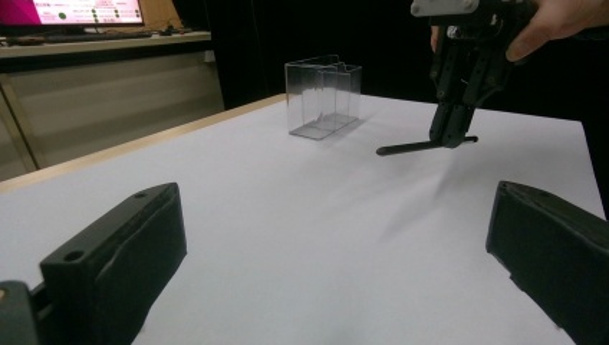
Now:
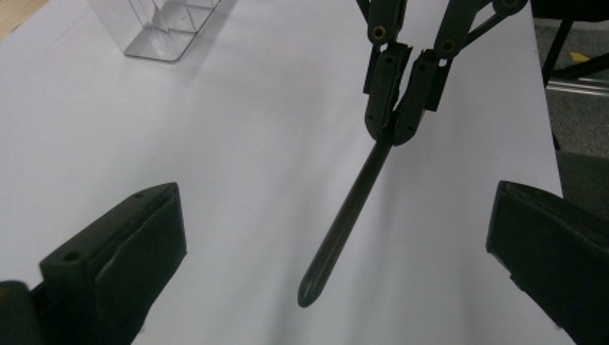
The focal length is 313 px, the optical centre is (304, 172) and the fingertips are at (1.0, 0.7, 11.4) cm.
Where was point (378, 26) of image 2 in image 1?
[440, 90]
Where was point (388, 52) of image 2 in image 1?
[443, 102]
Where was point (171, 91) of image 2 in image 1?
[312, 152]
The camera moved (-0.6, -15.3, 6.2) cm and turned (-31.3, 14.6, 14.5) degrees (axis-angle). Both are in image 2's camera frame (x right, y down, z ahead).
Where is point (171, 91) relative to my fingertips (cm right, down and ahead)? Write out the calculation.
In image 1: (312, 152)
Lens distortion: small
With the camera's turn undone = (312, 152) rotated by (31.3, -14.6, -14.5) degrees = (190, -40)
Shift in y = -40 - 91 = -131 px
Pixels from centre = -40 - 172 = -212 px
Depth = (focal length * move down - pixels from centre * move ahead) / shift = (313 * (-15.3) - (-212) * 6.2) / (-131) = (-4788.9 - (-1314.4)) / (-131) = -3474.5 / (-131) = 26.5 cm
Right of the camera ~ -11.4 cm
Down from the camera ~ -7.0 cm
From the fingertips = (right, down, depth) - fingertips = (-11.4, -7.0, 26.5) - (1.0, 0.7, 11.4) = (-12.4, -7.7, 15.1) cm
Would the fingertips close on that exact spot? no
